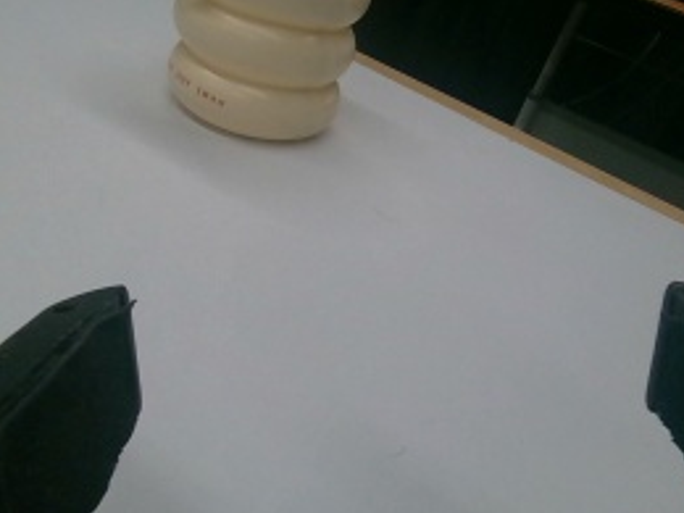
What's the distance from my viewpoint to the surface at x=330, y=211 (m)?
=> 0.294 m from the camera.
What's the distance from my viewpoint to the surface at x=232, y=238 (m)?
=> 0.253 m from the camera.
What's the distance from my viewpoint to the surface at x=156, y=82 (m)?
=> 0.358 m from the camera.
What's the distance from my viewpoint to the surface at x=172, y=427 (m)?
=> 0.171 m from the camera.
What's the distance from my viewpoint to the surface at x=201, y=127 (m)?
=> 0.326 m from the camera.
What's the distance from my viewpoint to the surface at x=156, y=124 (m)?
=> 0.313 m from the camera.
